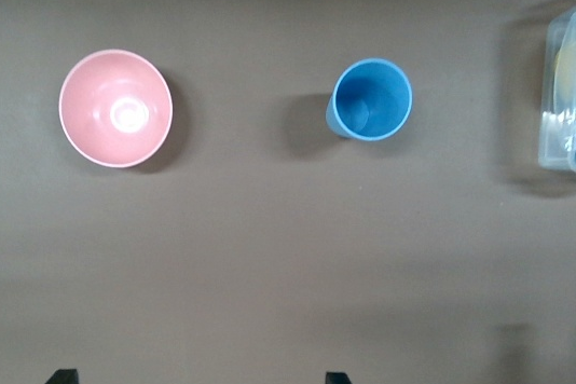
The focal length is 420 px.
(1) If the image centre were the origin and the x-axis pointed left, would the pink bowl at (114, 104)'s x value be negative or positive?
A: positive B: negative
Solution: A
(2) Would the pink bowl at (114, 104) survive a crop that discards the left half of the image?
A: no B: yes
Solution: A
